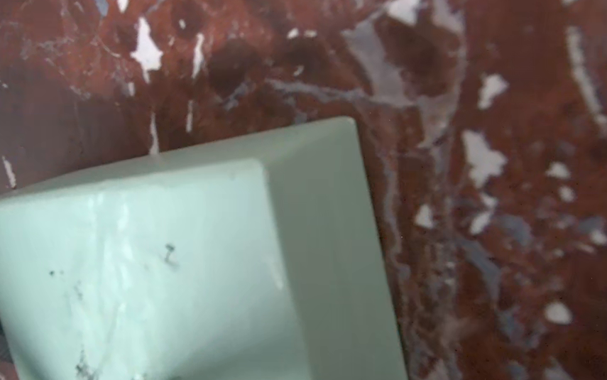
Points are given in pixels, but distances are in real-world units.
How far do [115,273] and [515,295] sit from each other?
7.6 cm

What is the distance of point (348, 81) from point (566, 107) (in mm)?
38

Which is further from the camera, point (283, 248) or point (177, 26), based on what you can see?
point (177, 26)

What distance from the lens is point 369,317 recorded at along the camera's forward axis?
9.5cm

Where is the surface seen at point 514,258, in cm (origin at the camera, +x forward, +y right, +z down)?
(9.2, 3.8, 1.1)

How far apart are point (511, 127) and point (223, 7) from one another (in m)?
0.064

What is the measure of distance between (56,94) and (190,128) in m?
0.053

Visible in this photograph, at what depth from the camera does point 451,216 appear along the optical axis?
9.5 cm

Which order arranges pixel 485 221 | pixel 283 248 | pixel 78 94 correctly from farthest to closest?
pixel 78 94 > pixel 485 221 > pixel 283 248

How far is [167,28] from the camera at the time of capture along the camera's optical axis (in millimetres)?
114

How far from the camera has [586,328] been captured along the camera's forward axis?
90 millimetres

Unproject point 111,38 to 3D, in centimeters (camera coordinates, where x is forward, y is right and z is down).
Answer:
(12.3, -5.2, -3.8)

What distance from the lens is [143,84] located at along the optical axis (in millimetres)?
122

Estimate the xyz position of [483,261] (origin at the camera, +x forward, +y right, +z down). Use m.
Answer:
(0.095, 0.034, 0.012)

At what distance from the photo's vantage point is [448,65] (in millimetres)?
87

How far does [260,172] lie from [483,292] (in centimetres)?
5.3

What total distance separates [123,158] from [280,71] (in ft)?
0.190

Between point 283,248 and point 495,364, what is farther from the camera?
point 495,364

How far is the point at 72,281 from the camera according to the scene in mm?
98

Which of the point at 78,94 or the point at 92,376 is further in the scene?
the point at 78,94

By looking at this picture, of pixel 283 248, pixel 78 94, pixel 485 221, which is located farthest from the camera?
pixel 78 94

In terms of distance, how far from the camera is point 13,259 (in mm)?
107

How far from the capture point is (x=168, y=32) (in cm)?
11.4
